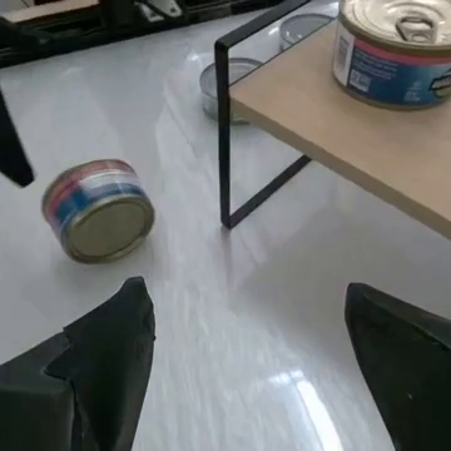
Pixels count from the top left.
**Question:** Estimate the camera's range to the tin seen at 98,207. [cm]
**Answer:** 30.8 cm, roughly.

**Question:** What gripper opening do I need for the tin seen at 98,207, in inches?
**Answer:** The tin seen at 98,207: about 2.9 in.

